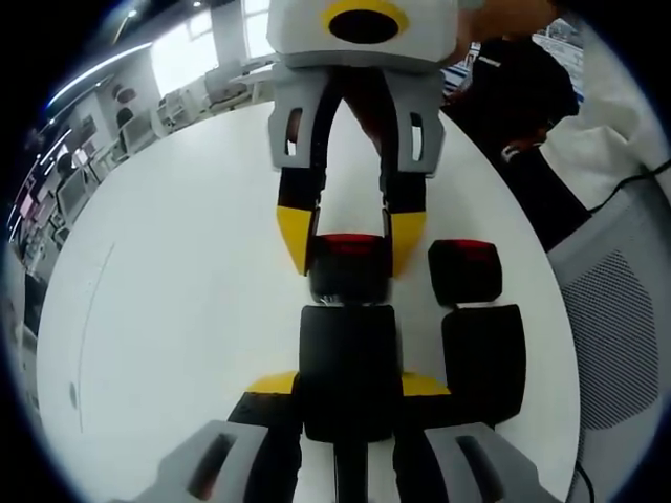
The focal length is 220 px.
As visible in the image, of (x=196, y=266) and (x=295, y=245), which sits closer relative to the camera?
(x=295, y=245)

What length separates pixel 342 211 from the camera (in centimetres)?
20.1

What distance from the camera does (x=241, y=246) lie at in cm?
18.3

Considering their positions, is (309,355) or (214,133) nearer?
(309,355)

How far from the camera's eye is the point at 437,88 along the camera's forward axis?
81 millimetres

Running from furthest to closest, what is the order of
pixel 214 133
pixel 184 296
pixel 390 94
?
pixel 214 133
pixel 184 296
pixel 390 94

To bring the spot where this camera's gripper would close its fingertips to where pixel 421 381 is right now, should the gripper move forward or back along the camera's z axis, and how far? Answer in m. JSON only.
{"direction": "back", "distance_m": 0.028}

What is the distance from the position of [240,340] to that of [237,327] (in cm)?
1.0

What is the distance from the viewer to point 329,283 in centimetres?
13.4

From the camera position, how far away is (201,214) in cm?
20.9

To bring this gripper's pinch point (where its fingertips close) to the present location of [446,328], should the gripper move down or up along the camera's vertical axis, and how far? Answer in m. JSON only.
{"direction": "up", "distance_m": 0.022}

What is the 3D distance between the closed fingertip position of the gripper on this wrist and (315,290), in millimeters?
54

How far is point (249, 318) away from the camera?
15.0 cm

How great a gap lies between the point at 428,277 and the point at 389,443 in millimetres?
124

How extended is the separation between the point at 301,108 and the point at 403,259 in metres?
0.11

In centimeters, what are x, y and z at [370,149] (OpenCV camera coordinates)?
(3.3, -15.6, 26.2)

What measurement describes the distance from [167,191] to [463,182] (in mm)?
418

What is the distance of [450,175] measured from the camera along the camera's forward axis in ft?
0.77

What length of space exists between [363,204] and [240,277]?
12.9cm

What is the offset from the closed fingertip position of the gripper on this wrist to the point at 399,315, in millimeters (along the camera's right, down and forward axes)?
(35, -25, 34)

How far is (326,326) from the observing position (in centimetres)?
10.4

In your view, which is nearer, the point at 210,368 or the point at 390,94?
the point at 390,94

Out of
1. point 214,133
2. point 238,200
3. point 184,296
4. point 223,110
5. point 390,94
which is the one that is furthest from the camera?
point 223,110

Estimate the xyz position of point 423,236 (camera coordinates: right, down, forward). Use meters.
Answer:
(0.068, -0.027, 0.185)

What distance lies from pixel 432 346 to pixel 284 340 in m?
0.10

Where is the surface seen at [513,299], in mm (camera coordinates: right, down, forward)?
(145, 27, 152)

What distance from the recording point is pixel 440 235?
0.19m
